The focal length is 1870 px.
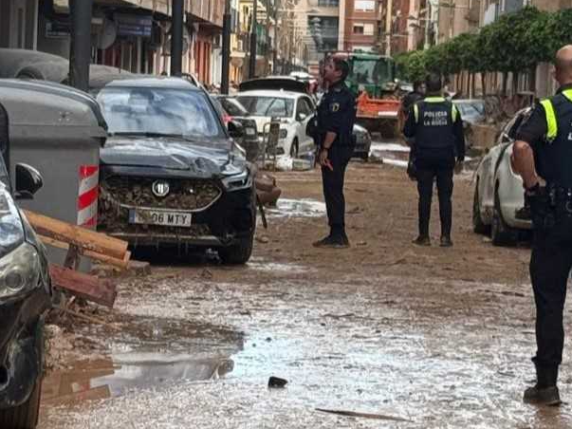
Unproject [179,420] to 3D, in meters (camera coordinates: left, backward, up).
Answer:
(0.49, -8.66, -0.96)

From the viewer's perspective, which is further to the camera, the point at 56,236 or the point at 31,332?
the point at 56,236

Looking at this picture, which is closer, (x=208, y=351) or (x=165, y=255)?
(x=208, y=351)

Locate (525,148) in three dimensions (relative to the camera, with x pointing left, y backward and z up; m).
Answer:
(-1.21, -9.45, 0.33)

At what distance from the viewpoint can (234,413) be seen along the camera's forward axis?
891 centimetres

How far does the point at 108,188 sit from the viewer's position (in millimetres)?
16016

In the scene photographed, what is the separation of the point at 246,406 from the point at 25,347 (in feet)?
4.95

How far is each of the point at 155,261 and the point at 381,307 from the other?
3363 millimetres

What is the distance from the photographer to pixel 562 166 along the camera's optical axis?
9517 mm

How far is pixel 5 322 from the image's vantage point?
25.6 feet

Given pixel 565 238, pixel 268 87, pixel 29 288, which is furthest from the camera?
pixel 268 87

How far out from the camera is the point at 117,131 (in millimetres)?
17485

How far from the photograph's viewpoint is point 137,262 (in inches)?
608

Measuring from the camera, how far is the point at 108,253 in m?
12.8

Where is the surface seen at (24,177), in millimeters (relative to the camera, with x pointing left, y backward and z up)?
(1375, -9790, 197)

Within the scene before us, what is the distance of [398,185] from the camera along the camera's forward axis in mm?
34152

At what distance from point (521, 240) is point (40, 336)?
12742mm

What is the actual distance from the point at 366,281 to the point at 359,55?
6140 cm

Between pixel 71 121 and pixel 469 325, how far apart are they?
10.6 feet

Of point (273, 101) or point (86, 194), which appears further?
point (273, 101)

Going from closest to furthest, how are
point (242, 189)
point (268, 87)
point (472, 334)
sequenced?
point (472, 334) → point (242, 189) → point (268, 87)

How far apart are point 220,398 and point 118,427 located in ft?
3.33

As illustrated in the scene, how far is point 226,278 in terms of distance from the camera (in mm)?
15439
